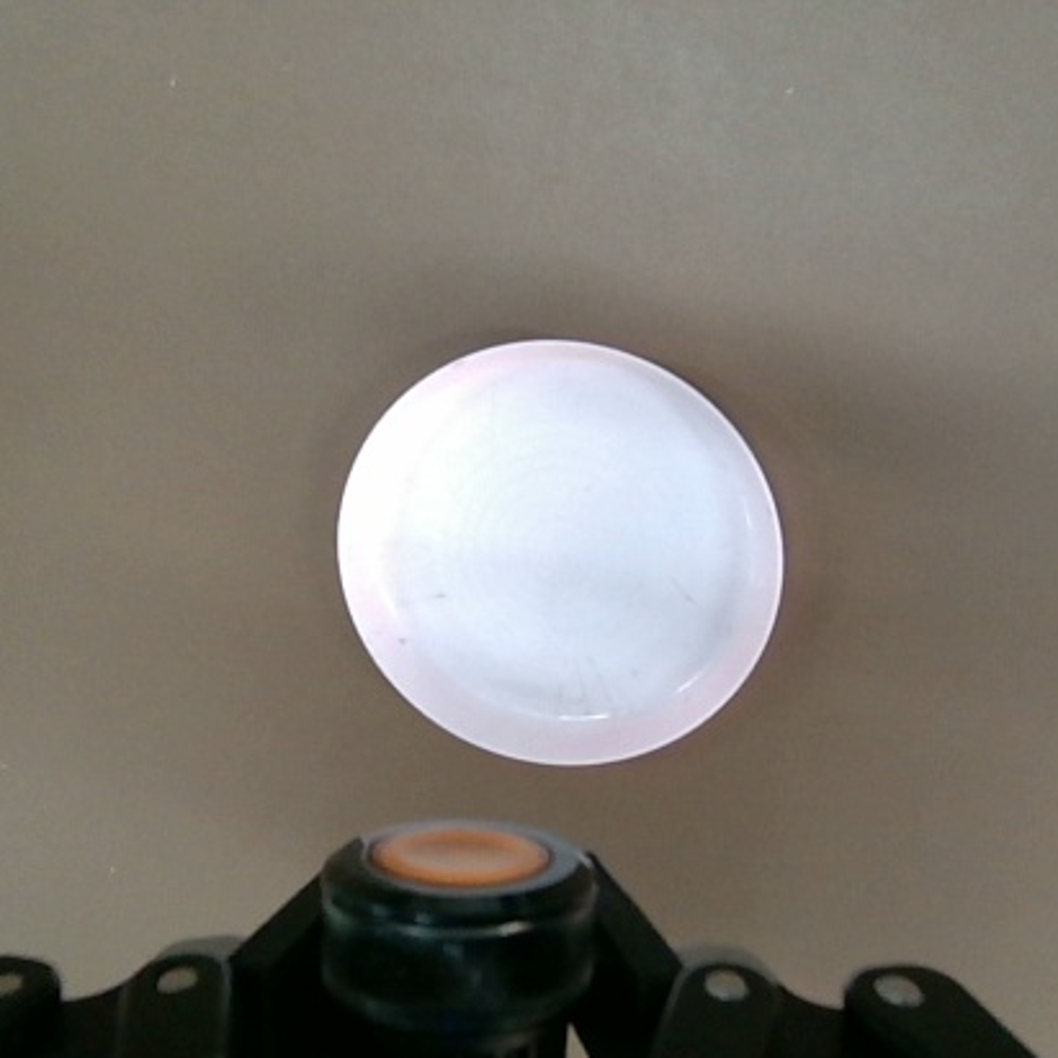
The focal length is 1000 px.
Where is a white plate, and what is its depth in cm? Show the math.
Pixel: (565, 547)
Opposite edges: (404, 396), (717, 709)
Apparent size = √((717 - 404)² + (709 - 396)²) = 443 px
Real size ≈ 18.7 cm
Depth = focal length × real size / apparent size = 1000 × 18.7 / 443 = 42.2 cm
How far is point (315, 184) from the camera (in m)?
0.40
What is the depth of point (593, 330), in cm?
40.1
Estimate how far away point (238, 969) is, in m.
0.12
